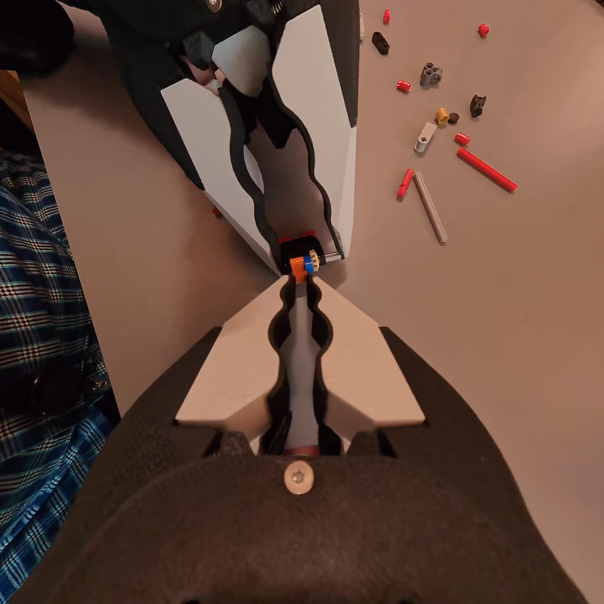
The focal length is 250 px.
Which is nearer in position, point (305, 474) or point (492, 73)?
point (305, 474)

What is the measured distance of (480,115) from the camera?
0.194 m

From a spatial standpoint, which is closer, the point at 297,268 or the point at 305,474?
the point at 305,474

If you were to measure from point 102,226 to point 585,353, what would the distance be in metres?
0.315

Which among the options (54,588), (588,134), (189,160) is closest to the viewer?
(54,588)

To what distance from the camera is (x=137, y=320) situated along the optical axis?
0.515 ft

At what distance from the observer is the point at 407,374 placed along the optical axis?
2.99 inches

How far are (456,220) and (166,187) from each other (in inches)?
8.10

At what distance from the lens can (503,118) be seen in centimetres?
19.6

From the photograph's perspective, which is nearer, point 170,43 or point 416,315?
point 170,43

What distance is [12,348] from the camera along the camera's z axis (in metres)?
0.148

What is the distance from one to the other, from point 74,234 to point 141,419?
178 mm

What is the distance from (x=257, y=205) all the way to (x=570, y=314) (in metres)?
0.196

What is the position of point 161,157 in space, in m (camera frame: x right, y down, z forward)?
(-0.106, -0.109, 0.191)

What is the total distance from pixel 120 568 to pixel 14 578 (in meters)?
0.282

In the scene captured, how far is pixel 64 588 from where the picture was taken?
3.7 cm

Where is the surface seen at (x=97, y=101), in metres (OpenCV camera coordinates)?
(-0.168, -0.165, 0.208)

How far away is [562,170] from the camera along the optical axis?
0.597 ft

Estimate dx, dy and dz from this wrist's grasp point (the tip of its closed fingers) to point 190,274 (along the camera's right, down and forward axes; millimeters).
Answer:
(-73, -3, 13)

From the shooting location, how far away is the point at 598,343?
14.8 centimetres

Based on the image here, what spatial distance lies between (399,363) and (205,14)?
0.462ft

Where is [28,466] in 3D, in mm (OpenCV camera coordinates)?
(-161, 97, 149)

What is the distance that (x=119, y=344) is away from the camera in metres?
0.153

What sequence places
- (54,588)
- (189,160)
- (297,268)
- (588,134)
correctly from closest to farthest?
(54,588), (189,160), (297,268), (588,134)

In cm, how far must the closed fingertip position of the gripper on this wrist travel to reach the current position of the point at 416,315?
7.3

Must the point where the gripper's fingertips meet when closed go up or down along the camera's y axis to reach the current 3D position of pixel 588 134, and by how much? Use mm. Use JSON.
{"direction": "up", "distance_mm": 111}

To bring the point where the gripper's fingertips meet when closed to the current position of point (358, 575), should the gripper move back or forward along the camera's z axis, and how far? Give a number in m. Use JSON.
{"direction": "back", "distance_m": 0.114}
